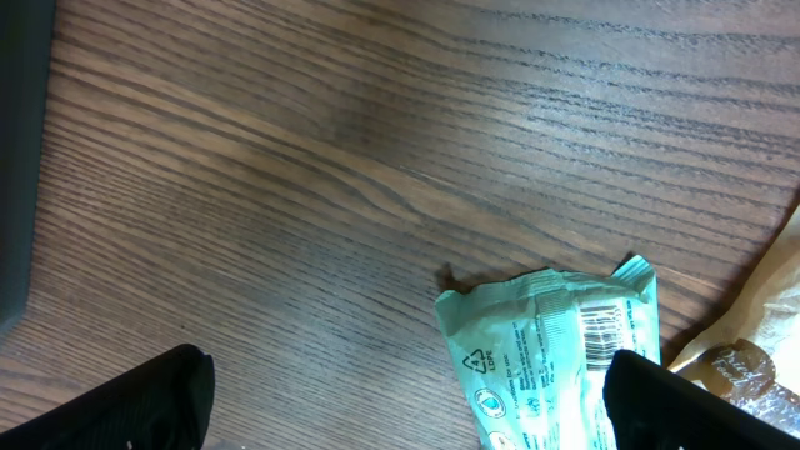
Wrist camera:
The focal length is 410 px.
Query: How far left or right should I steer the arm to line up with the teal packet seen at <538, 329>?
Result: Right 5.0 cm.
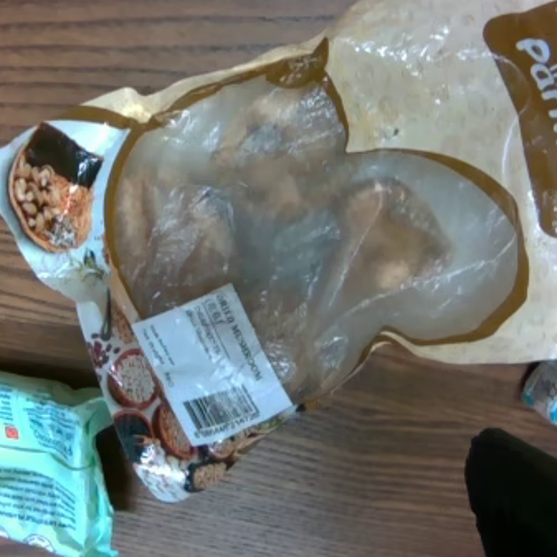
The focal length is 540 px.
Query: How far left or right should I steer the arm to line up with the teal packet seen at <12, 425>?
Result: Left 7.7 cm.
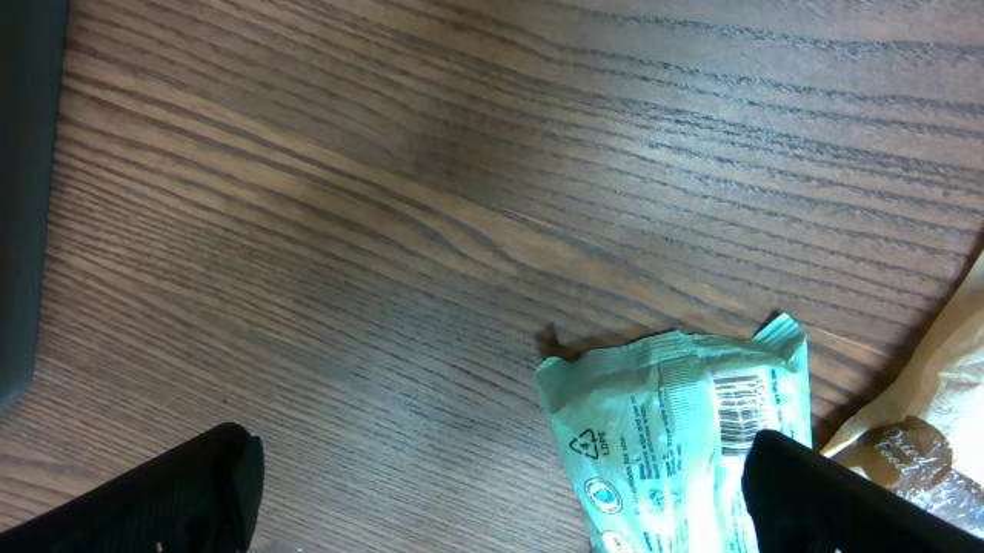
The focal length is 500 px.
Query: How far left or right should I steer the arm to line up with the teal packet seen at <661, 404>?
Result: Right 5.0 cm.
